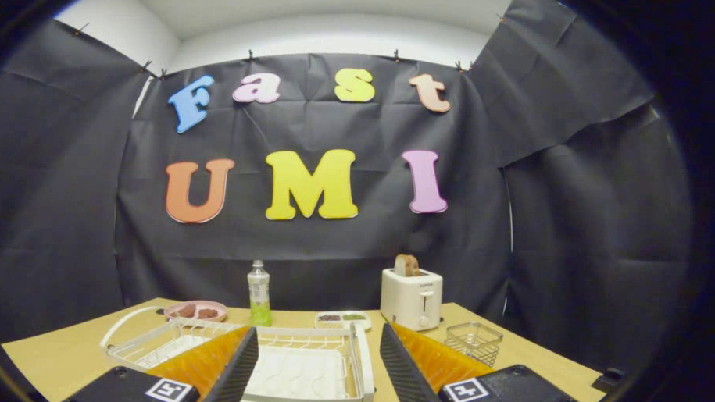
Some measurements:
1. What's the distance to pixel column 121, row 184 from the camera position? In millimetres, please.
745 mm.
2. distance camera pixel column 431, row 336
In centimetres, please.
49.6 cm.
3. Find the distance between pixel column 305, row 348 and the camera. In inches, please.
17.1 in.
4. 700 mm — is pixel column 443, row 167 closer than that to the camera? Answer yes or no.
No.
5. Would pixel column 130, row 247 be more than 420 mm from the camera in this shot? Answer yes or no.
Yes.
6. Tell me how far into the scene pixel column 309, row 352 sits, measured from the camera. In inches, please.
15.8 in.
